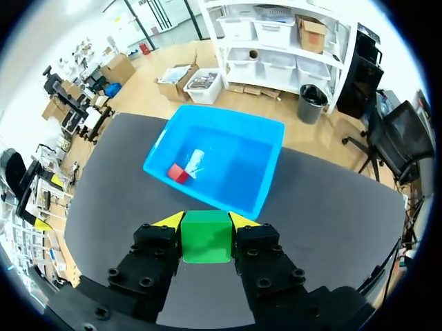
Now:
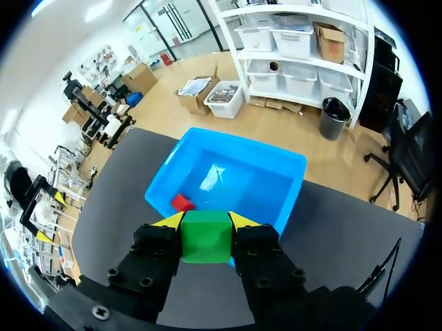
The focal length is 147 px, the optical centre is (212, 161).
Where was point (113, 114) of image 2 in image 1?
[92, 107]
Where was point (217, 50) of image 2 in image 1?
[197, 39]
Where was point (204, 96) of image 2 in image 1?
[184, 83]
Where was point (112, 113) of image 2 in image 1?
[91, 105]
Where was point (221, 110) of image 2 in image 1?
[200, 96]
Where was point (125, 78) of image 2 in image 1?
[103, 70]
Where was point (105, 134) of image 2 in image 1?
[85, 127]
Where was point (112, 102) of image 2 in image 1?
[91, 94]
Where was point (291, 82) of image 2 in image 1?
[270, 69]
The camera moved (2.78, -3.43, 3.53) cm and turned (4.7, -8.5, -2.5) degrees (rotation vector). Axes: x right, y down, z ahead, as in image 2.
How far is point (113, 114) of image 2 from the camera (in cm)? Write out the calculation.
Same point in image 1: (92, 107)
Lens distortion: too large to triangulate
Depth ≈ 247.5 cm
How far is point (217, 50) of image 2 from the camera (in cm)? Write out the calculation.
Same point in image 1: (197, 39)
Lens distortion: too large to triangulate
Depth ≈ 262.0 cm
